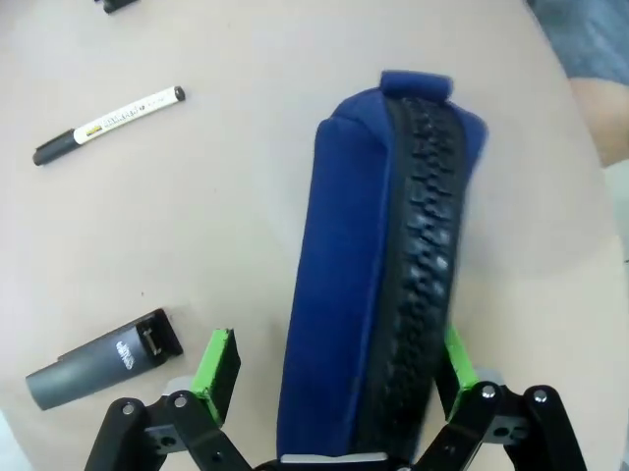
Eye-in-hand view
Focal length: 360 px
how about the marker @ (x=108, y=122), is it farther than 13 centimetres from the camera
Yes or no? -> yes
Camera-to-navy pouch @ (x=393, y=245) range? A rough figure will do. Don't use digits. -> eleven centimetres
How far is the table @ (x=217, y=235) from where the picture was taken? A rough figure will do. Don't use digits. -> twenty centimetres
